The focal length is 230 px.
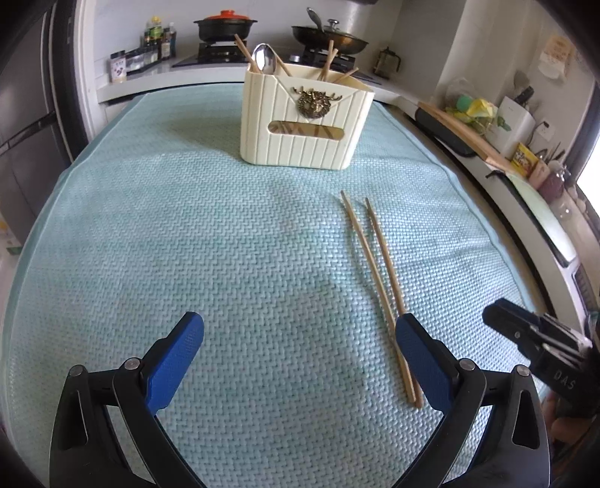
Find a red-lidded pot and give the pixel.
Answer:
(224,24)

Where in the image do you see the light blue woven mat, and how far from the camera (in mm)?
(187, 244), 203 mm

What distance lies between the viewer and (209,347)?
0.152 metres

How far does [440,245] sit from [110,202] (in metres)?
0.430

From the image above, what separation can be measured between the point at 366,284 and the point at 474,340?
0.495ft

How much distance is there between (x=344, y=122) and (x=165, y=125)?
33.1 cm

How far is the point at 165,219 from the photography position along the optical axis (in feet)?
0.706

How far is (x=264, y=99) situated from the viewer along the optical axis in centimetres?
22.0

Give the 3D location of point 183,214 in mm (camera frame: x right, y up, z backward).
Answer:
(-122, 37, -223)

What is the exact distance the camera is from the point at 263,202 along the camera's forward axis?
0.833ft

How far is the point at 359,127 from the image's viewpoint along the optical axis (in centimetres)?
26.5

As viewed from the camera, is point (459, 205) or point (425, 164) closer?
point (459, 205)

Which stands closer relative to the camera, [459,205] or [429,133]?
[459,205]

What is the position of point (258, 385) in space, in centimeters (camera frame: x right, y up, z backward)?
(-2.8, -9.7, -14.2)

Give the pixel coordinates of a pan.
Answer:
[329,35]

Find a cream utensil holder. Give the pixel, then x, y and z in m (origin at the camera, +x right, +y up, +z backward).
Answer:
[306, 120], at (0.010, 0.155, -0.250)

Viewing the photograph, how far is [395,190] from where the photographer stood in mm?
317

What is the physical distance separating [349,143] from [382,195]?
85mm

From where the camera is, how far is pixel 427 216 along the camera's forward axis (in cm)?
30.1

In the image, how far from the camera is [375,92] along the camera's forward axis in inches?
24.47

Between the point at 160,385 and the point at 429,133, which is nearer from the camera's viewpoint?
the point at 160,385

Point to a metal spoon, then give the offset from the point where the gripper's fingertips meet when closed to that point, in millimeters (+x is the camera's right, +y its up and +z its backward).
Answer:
(264, 58), offset (-50, 316, -124)
